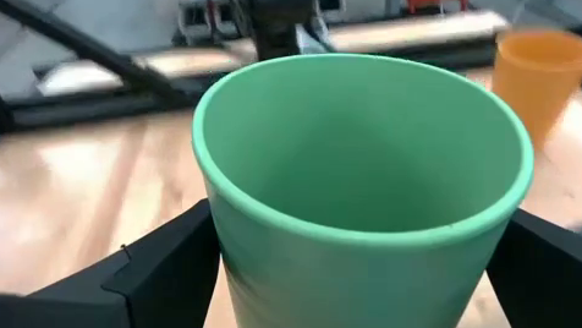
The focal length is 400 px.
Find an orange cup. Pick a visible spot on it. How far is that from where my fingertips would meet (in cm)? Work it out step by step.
Where the fingertips would meet: at (349, 215), depth ≈ 10.9 cm
Orange cup: at (542, 48), depth ≈ 38.1 cm
Forward = object depth − fingertip depth = 38.1 − 10.9 = 27.2 cm
Right of the fingertips ≈ 21.4 cm
Down from the fingertips ≈ -11.5 cm
Total distance = √(forward² + right² + down²) = √(27.2² + 21.4² + (-11.5)²) = 36.5 cm
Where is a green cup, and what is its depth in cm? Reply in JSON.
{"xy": [364, 153], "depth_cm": 13.3}
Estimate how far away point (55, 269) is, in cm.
33.1
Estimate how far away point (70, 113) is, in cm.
49.7
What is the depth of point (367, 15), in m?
2.697
